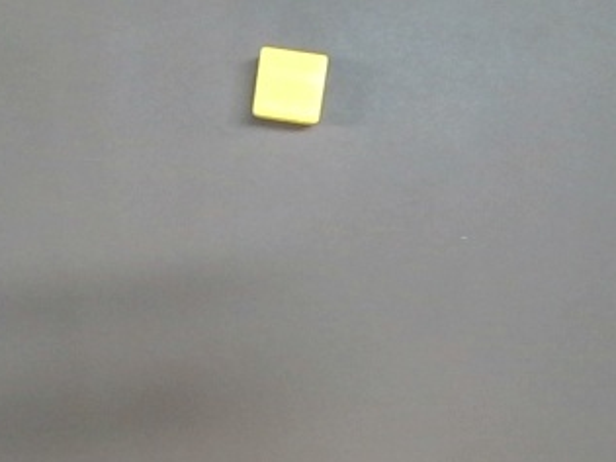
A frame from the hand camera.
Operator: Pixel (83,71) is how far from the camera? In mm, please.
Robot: About 604mm from the camera.
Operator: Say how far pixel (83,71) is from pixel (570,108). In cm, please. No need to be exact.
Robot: My estimate is 39cm.
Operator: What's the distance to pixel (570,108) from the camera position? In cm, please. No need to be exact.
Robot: About 63cm.
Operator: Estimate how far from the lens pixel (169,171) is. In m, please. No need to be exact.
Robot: 0.62m, roughly.
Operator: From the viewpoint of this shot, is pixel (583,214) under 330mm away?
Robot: no
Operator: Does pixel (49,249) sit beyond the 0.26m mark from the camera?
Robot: yes
